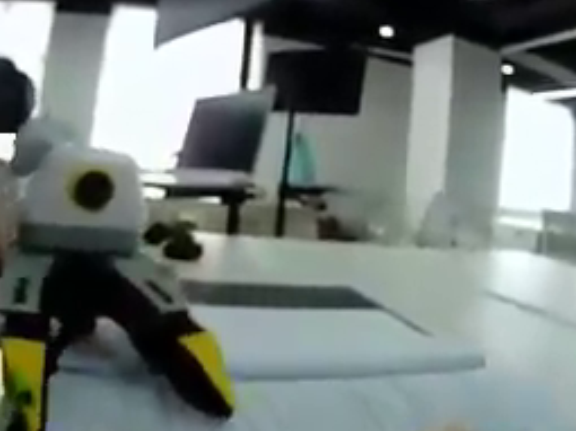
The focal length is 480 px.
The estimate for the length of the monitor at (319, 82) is 0.48 m.
